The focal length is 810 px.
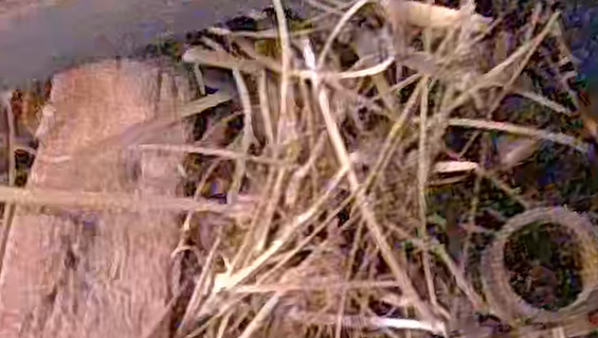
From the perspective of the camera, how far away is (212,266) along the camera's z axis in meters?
0.56

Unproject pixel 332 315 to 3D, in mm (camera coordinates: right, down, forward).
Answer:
(22, 96, 538)

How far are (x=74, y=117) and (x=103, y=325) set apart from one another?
159 mm

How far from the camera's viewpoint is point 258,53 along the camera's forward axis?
23.51 inches

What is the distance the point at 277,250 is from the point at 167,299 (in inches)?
3.24

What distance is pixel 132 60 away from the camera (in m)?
0.62

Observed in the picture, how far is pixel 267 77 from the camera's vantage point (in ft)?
1.94

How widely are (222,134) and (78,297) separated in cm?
15.0

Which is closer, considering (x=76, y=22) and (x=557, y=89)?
(x=557, y=89)

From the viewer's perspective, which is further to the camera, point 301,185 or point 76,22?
point 76,22

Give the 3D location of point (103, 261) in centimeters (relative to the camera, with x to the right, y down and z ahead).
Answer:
(-13.5, 6.4, 56.6)

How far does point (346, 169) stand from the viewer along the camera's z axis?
53.6 centimetres

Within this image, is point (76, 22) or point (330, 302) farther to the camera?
point (76, 22)

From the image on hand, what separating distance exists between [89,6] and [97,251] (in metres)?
0.21

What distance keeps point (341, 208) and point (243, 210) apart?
0.238 ft

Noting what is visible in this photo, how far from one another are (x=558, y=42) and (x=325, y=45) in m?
0.17

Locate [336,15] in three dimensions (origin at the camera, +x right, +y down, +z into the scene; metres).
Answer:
(0.027, -0.112, 0.591)

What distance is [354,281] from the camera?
0.55 metres

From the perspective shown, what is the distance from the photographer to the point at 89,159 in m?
0.59

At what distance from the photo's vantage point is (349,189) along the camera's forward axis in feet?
1.76

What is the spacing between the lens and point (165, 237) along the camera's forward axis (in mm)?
567
